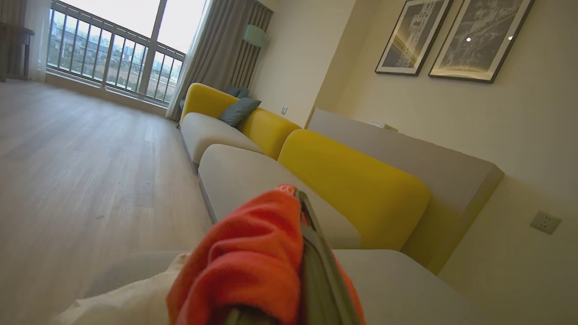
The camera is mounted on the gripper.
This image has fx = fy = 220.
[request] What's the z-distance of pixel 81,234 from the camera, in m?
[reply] 0.856 m
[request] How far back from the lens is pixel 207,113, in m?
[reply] 2.659 m
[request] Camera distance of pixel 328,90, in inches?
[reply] 85.7 in
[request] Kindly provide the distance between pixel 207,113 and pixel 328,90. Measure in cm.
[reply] 144.2 cm
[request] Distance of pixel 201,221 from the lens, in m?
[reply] 1.226 m
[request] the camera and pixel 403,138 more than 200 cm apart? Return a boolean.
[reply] false
